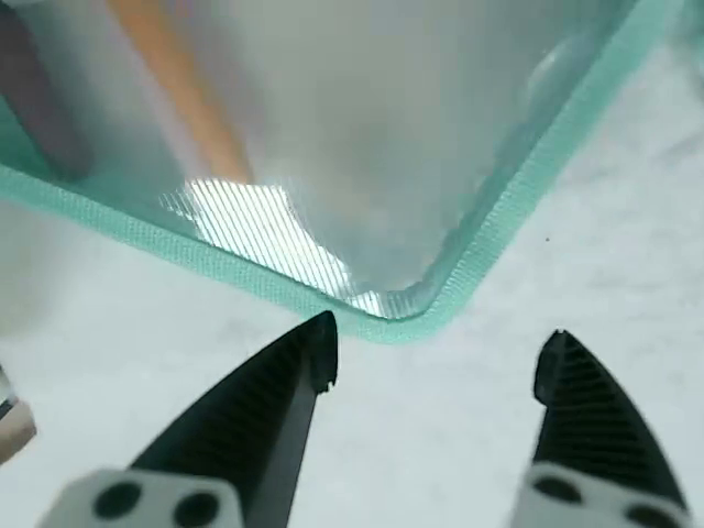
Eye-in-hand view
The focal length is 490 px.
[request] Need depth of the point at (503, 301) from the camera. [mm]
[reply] 220 mm
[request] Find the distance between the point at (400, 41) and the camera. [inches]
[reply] 6.9 in
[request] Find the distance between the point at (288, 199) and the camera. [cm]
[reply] 20.6 cm
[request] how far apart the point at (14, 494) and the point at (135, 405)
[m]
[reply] 0.126 m
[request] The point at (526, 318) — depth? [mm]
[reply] 221 mm
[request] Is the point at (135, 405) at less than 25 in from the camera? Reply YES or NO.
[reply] YES
